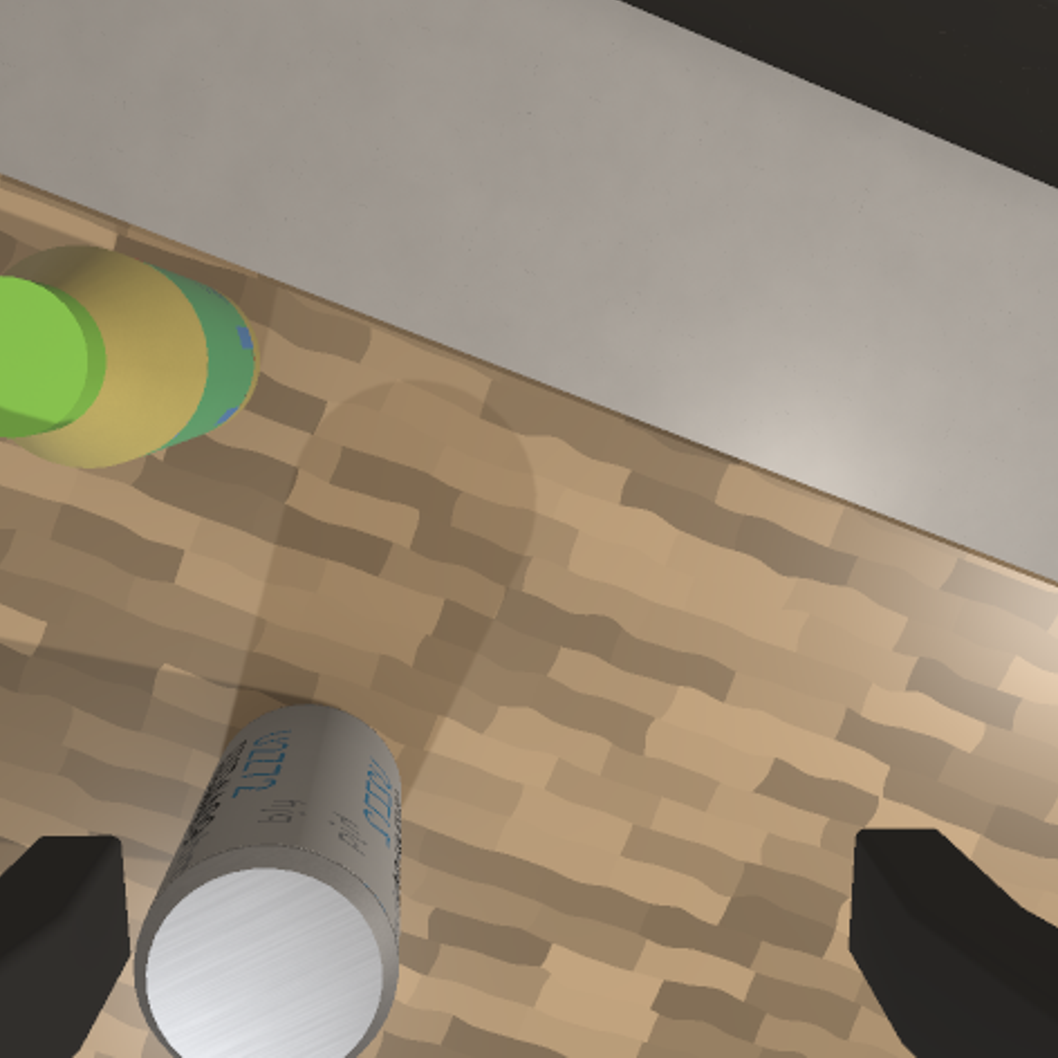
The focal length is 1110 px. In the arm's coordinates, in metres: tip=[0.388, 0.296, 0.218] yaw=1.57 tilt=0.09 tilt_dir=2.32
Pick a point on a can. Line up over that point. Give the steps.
Can: pixel (281, 897)
Spot straight below the gripper: (434, 537)
Error right in the image ≈ -0.042 m
Error up in the image ≈ -0.069 m
Image right, in the arm's axes = (cos(yaw), sin(yaw)) = (cos(1.57), sin(1.57)) = (0.001, 1.000)
Image up, in the arm's axes = (-sin(yaw), cos(yaw)) = (-1.000, 0.001)
Move = error right * image right + error up * image up = -0.042 * (0.001, 1.000) + (-0.069) * (-1.000, 0.001) = (0.069, -0.042) m
Goal = tip + move = (0.388, 0.296) + (0.069, -0.042) = (0.457, 0.254) m
Distance to move = sqrt(0.069^2 + (-0.042)^2) = 0.081 m
Lined up before moving (within 0.02 m)? 0.081 >= 0.02, so no
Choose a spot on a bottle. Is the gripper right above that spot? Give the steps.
Bottle: pixel (110, 357)
Spot straight below the gripper: (434, 537)
Error right in the image ≈ -0.069 m
Error up in the image ≈ 0.062 m
Image right, in the arm's axes = (cos(yaw), sin(yaw)) = (cos(1.57), sin(1.57)) = (0.001, 1.000)
Image up, in the arm's axes = (-sin(yaw), cos(yaw)) = (-1.000, 0.001)
Move = error right * image right + error up * image up = -0.069 * (0.001, 1.000) + 0.062 * (-1.000, 0.001) = (-0.062, -0.069) m
Goal = tip + move = (0.388, 0.296) + (-0.062, -0.069) = (0.326, 0.227) m
Distance to move = sqrt((-0.062)^2 + (-0.069)^2) = 0.093 m
Lined up (within 0.02 m)? 0.093 >= 0.02, so no
